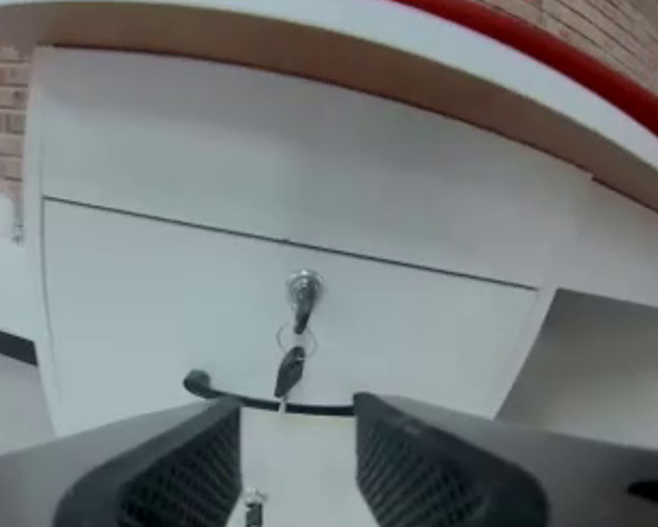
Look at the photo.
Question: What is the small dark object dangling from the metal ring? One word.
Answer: Key

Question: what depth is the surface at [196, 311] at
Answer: 16.7 cm

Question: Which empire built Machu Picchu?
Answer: The Inca Empire

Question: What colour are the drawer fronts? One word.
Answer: White

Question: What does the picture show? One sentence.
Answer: A gripper is in front of a white desk with drawers, with a key hanging from a lock and a brick wall behind.

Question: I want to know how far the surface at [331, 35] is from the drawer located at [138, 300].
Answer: 15.9 cm

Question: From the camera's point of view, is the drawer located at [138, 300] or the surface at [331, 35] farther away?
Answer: The drawer located at [138, 300]

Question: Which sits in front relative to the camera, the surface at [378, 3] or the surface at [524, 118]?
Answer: The surface at [378, 3]

